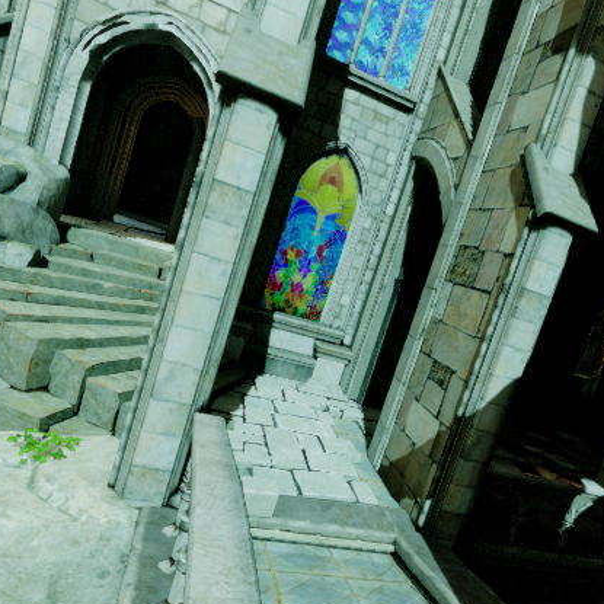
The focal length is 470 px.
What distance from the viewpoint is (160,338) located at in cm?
557

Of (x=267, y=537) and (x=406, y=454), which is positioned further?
(x=406, y=454)

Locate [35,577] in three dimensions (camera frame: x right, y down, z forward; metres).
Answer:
(-2.70, 2.84, 5.13)

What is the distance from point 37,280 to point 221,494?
24.7 ft

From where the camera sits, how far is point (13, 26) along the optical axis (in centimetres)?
971

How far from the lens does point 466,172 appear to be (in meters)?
8.22

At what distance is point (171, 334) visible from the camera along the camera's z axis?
543 cm

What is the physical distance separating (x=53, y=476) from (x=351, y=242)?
8.21 metres

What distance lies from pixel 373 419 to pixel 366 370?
1.43m

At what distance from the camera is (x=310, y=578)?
5456 millimetres

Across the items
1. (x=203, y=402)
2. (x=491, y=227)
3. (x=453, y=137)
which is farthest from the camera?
(x=453, y=137)

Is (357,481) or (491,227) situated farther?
(357,481)

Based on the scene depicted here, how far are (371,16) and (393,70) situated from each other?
1.99 metres

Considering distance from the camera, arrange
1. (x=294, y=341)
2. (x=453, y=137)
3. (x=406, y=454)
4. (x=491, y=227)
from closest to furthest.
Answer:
(x=491, y=227) < (x=406, y=454) < (x=453, y=137) < (x=294, y=341)

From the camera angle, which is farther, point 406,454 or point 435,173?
point 435,173

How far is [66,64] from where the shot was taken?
9.91 metres

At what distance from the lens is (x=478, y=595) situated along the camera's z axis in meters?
5.16

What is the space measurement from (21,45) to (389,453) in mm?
10293

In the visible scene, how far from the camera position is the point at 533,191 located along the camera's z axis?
19.9 feet

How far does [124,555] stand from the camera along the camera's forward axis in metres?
5.42

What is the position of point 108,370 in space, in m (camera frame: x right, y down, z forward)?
(-3.12, 1.14, 8.12)

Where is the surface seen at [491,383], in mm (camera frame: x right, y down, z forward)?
(2671, 1148, 6230)

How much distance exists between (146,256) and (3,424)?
16.9ft
